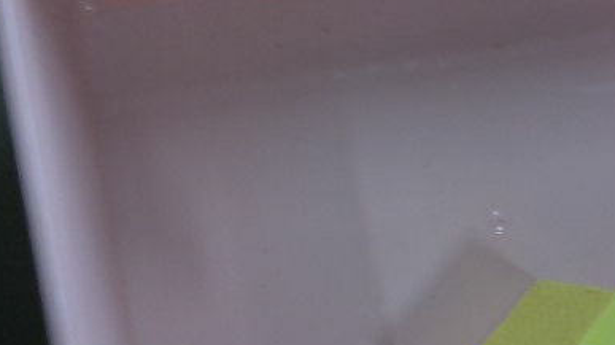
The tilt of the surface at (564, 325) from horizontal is 87°.
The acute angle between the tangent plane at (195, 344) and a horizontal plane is 0°.
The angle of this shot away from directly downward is 11°.
